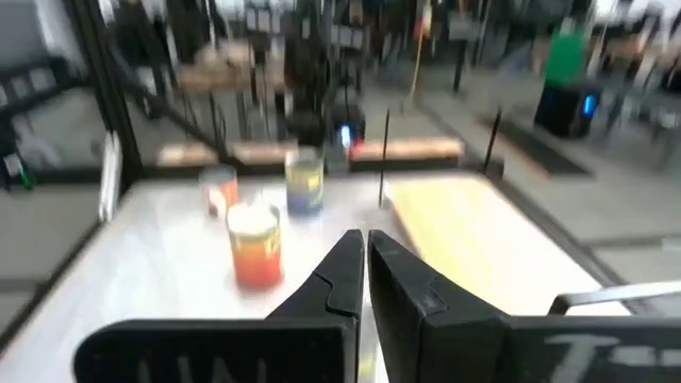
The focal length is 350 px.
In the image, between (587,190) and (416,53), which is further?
(416,53)

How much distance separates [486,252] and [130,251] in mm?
484

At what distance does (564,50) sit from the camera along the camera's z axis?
3334mm

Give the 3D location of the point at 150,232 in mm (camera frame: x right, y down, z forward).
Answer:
(-286, 59, 525)

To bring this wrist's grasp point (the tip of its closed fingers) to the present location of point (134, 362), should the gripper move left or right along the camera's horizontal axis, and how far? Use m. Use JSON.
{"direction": "left", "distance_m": 0.033}

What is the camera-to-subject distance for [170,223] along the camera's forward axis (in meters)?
0.546

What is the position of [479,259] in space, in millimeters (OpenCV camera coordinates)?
(176, 82, 438)

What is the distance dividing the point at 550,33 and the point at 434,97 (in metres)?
1.396

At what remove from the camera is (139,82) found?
574mm

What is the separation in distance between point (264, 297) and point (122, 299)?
0.168 metres

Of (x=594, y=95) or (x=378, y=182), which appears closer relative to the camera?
(x=378, y=182)

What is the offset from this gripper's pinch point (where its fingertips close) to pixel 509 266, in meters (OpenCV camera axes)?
(0.198, 0.071, 0.319)

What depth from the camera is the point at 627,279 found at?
1.604 m

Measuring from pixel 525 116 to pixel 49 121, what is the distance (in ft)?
12.978

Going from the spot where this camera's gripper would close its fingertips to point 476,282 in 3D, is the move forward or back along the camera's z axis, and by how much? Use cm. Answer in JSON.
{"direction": "forward", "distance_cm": 29.3}

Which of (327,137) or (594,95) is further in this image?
(594,95)

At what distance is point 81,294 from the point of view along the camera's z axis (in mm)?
417

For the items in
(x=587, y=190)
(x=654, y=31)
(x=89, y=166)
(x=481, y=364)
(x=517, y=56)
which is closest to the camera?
(x=481, y=364)

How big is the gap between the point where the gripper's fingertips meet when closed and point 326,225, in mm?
454

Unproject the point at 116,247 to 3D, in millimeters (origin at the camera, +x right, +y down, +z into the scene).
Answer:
(-318, 76, 493)

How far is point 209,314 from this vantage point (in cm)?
40.0

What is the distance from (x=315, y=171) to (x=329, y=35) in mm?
206

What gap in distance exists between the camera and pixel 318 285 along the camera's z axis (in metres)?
0.071

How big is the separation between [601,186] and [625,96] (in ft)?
3.617

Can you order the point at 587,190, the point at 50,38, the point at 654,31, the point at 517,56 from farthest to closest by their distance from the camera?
the point at 517,56 > the point at 654,31 > the point at 587,190 > the point at 50,38

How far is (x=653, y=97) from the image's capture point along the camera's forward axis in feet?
9.285

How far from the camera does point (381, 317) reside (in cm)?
8.7
